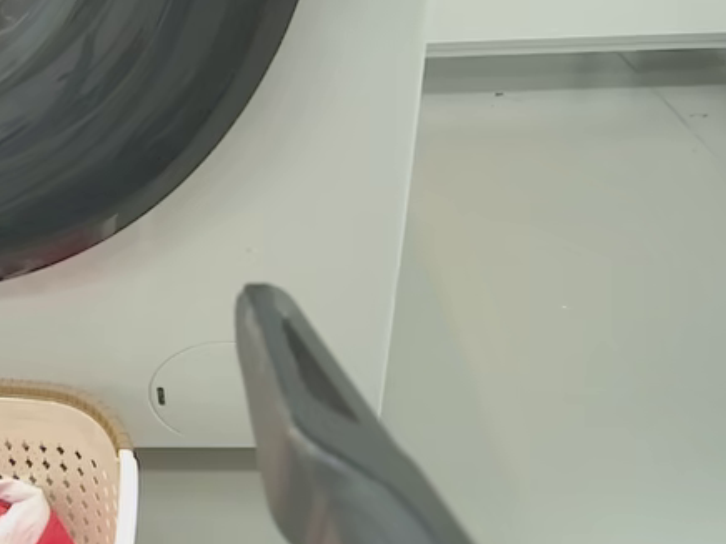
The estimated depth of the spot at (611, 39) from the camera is 1.206 metres.
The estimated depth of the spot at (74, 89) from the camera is 0.415 metres.
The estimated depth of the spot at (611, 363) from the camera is 0.762 metres.
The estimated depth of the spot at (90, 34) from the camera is 0.406 metres.
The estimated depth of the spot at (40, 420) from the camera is 0.497 metres.
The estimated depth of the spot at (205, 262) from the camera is 0.514 metres.
